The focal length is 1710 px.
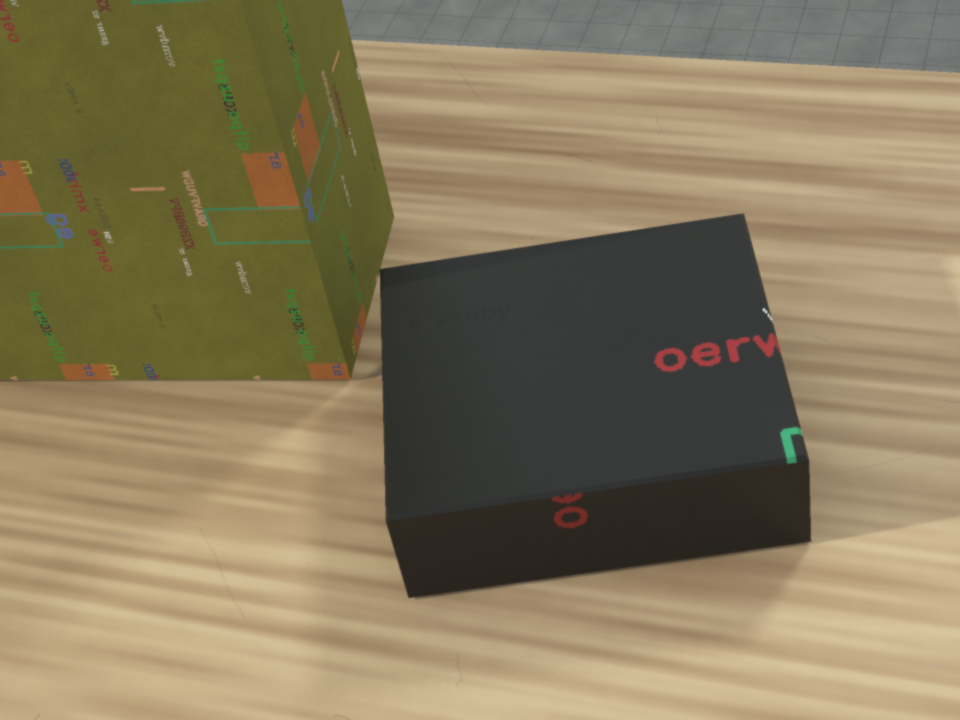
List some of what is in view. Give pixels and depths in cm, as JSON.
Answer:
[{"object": "box", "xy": [586, 409], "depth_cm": 33.8}]

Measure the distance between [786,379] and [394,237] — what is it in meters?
0.12

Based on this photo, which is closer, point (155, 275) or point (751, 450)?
point (751, 450)

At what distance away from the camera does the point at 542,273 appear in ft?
1.21

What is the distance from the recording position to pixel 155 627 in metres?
0.35

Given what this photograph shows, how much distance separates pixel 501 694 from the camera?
0.33 meters

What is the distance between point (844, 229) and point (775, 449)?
9.7 cm

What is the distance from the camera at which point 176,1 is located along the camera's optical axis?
0.32 meters

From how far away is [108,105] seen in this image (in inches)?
13.47

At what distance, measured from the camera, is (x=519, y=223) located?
0.42 m

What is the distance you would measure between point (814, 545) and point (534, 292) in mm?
79

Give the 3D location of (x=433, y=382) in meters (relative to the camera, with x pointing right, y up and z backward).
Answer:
(-0.010, -0.005, -0.350)

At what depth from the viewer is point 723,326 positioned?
34.9 cm

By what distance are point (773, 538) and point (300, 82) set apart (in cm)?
13.4

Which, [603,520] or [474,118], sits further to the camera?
[474,118]

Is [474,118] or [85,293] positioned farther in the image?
[474,118]

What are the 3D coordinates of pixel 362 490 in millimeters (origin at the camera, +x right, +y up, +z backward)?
(-25, -28, -367)

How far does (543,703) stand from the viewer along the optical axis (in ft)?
1.06
